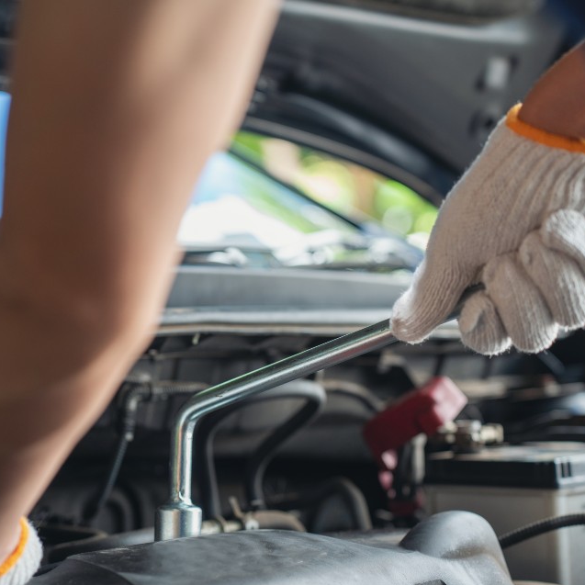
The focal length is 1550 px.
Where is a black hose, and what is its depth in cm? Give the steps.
Pixel: (130, 433)
Endpoints: (82, 521), (163, 382)
Size in pixels = sqrt((163 - 82)^2 + (521 - 382)^2) = 161 px
True size ≈ 13.9 cm
Depth = focal length * true size / size in pixels = 1550 * 13.9 / 161 = 133.8 cm
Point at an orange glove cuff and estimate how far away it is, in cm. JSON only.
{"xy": [563, 139], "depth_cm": 98.5}
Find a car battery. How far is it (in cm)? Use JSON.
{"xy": [577, 490], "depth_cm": 130.3}
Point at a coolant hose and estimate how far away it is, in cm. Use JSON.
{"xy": [552, 526], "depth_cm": 121.3}
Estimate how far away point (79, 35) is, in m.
0.701
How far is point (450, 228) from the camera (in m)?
1.036
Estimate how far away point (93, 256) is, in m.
0.719
